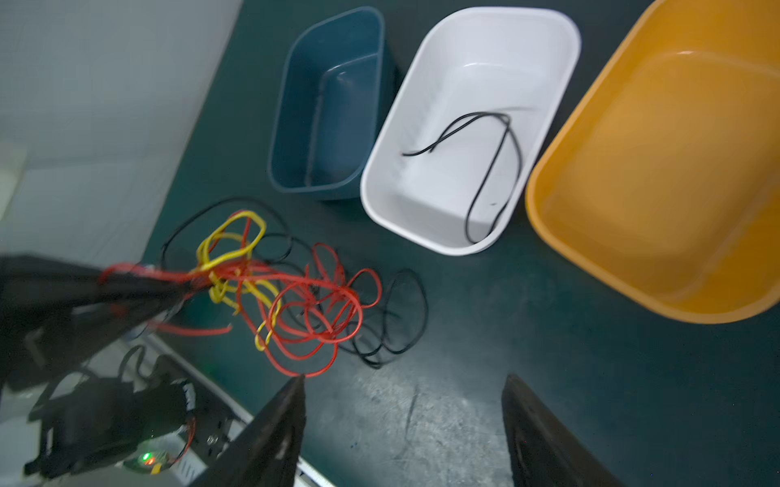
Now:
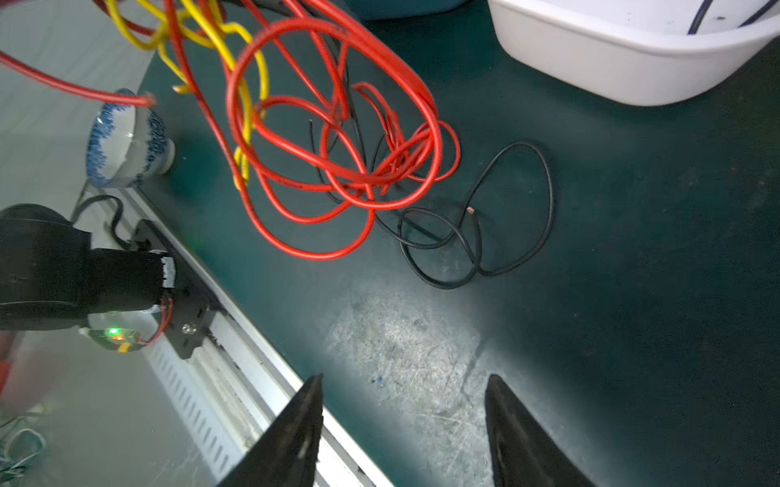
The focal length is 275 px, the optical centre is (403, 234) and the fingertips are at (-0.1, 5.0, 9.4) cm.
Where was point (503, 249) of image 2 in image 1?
[406, 335]
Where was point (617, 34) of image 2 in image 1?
[434, 248]
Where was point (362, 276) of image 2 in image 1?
[334, 373]
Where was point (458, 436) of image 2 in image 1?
[407, 471]
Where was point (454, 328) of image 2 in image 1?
[395, 397]
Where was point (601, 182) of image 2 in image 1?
[446, 290]
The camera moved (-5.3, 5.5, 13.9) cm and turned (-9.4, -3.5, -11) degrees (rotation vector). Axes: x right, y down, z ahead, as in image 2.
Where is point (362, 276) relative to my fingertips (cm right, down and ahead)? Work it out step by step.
In image 1: (334, 373)
Lens distortion: small, but non-square pixels can throw off triangulation
Estimated depth ≈ 22.8 cm
Right of the camera ≈ -3.4 cm
Down from the camera ≈ 3.2 cm
Offset = (right, down, depth) − fingertips = (-3.4, 3.2, 22.8) − (-0.1, 5.0, 9.4) = (-3.3, -1.8, 13.4) cm
Is that point where the fingertips would close? no
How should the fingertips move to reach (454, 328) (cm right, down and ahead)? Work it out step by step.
In image 1: (395, 397)
Lens distortion: small
Corrected for the turn = (395, 397) rotated by (9.4, 3.5, 11) degrees = (387, 338)
Disparity in x = 387 − 454 = -67 px
Pixels from centre = 387 − 403 = -16 px
Depth = (focal length × move right − pixels from centre × move ahead) ÷ disparity = (275 × (-5.3) − (-16) × 13.9) ÷ (-67) = (-1457.5 − (-222.4)) ÷ (-67) = -1235.1 ÷ (-67) = 18.4 cm
Right of the camera ≈ 3.5 cm
Down from the camera ≈ 5.9 cm
Offset = (right, down, depth) − fingertips = (3.5, 5.9, 18.4) − (-0.1, 5.0, 9.4) = (3.6, 0.9, 9.0) cm
Is that point where the fingertips would close? no
